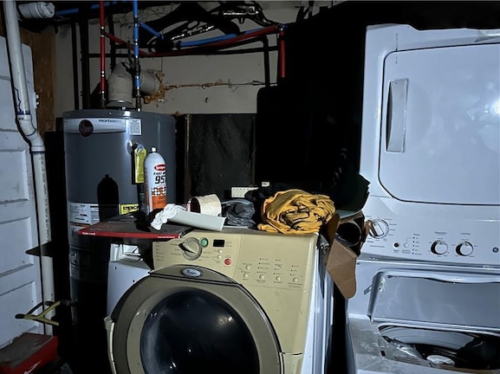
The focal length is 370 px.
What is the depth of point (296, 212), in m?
1.242
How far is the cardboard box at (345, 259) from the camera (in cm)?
129.5
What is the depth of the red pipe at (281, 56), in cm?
217.6
